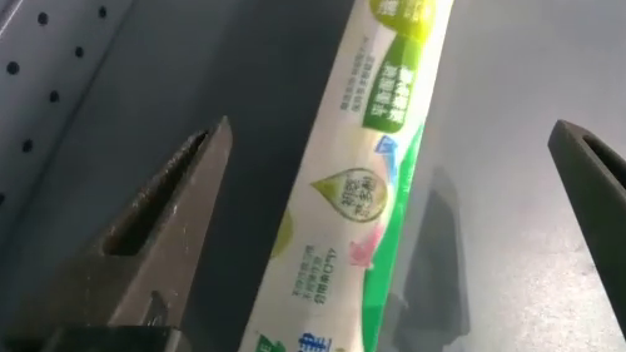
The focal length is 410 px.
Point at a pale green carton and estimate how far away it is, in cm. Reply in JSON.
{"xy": [323, 292], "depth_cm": 11.6}
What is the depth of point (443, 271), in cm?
17.0
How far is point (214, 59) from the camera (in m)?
0.205
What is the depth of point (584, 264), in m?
0.172
